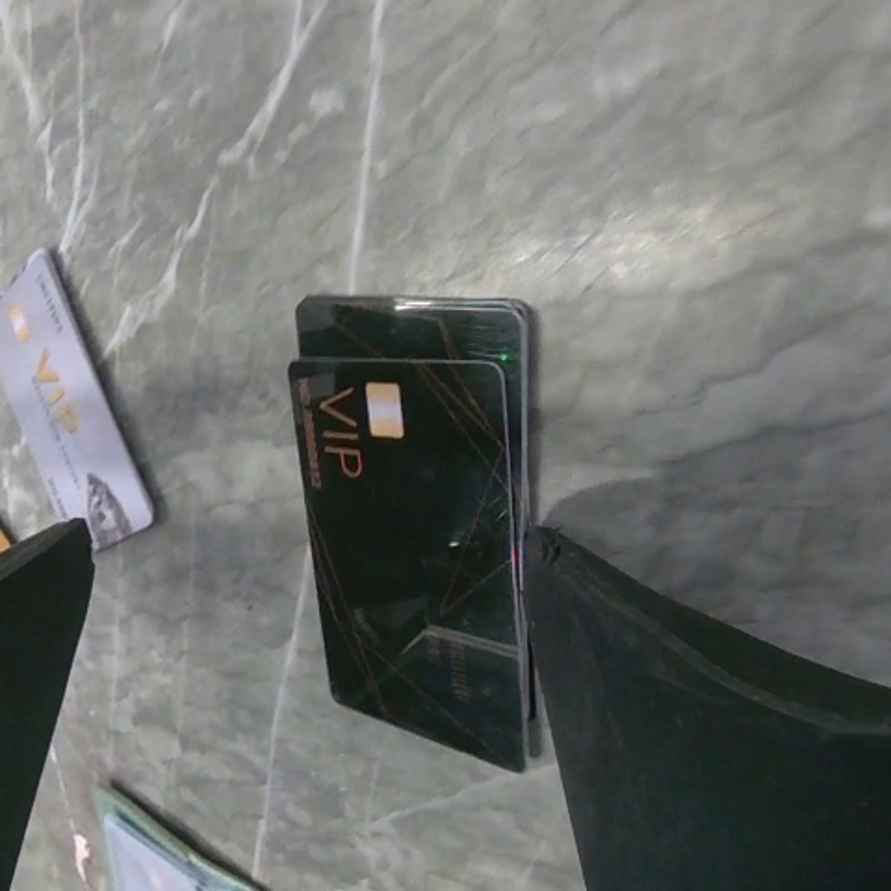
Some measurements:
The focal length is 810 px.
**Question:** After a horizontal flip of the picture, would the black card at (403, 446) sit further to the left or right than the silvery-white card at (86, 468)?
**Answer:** Left.

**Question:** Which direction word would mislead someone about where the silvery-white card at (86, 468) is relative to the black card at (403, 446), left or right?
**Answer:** Right.

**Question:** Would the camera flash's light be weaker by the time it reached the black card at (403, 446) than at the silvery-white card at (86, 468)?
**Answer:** No.

